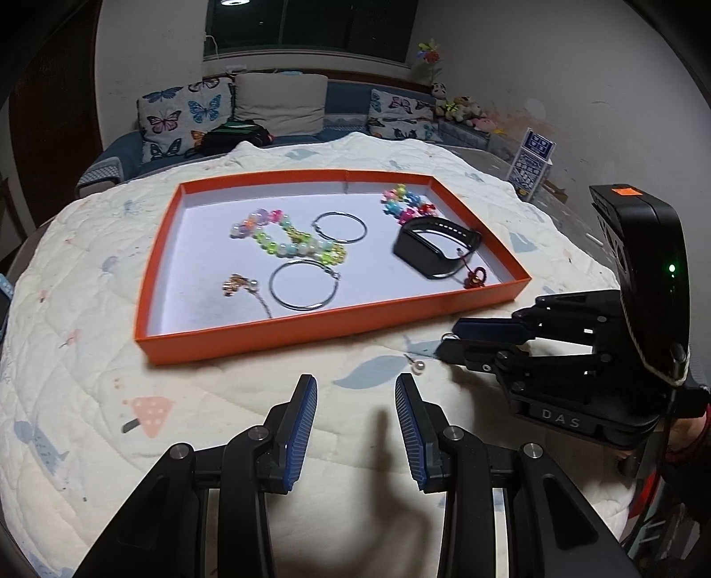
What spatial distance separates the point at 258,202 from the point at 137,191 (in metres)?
0.21

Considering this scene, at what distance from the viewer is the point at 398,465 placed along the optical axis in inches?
4.96

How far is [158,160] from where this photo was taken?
1.07 m

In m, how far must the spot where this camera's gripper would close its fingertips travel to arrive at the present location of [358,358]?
0.04

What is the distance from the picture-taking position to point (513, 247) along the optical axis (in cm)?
28.1

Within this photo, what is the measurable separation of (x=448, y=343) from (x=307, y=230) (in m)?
0.15

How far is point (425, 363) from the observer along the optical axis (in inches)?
6.73

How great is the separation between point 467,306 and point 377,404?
0.347 feet

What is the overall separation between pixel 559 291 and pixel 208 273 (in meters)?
0.35

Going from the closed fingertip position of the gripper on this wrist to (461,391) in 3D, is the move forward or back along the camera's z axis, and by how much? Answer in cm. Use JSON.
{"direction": "forward", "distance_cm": 3.0}

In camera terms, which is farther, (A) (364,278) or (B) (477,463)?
(A) (364,278)

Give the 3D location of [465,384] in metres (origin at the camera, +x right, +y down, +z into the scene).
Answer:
(0.071, 0.049, 0.164)

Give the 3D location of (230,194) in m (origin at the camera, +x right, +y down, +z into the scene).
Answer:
(-0.130, -0.118, 0.244)

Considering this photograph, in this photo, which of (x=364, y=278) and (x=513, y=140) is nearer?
(x=364, y=278)

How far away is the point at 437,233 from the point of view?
0.889 feet

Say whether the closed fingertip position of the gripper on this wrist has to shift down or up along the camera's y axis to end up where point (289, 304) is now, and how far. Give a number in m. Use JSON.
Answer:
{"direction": "up", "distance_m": 0.038}

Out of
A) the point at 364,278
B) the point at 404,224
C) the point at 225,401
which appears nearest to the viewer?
the point at 225,401

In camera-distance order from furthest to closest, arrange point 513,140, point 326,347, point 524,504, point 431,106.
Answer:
1. point 431,106
2. point 513,140
3. point 326,347
4. point 524,504

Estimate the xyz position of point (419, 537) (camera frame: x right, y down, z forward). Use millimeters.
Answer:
(32, 116, 100)

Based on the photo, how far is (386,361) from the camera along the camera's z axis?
0.548 ft

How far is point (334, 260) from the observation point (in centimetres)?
21.1

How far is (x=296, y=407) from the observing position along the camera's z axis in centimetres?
9.3

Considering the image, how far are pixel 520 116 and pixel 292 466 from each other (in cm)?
236.0

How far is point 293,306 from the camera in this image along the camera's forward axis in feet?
0.59

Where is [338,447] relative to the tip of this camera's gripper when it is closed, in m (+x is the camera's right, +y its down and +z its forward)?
(-0.009, 0.036, -0.003)

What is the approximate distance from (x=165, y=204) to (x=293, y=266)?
195mm

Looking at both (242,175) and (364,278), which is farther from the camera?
(242,175)
